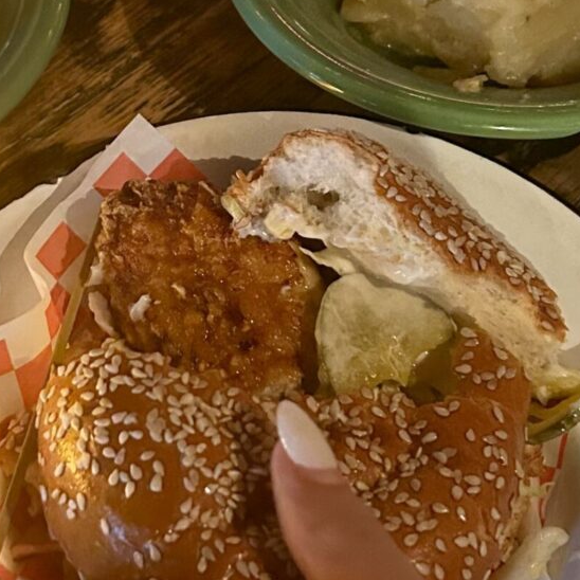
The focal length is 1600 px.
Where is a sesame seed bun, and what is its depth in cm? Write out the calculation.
Location: (215, 493)
Endpoints: (41, 475), (526, 475)
Size in the image = 526 - 41 = 485 px
Physical size ≈ 11.7 cm
Distance = focal length * physical size / size in the image = 1600 * 11.7 / 485 = 38.6 cm
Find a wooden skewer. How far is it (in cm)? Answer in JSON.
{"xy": [2, 522], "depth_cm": 40.8}
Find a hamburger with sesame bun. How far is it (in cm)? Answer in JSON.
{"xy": [312, 340], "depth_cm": 43.4}
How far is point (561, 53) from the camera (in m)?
0.498
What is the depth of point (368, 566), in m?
0.339
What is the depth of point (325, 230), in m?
0.437
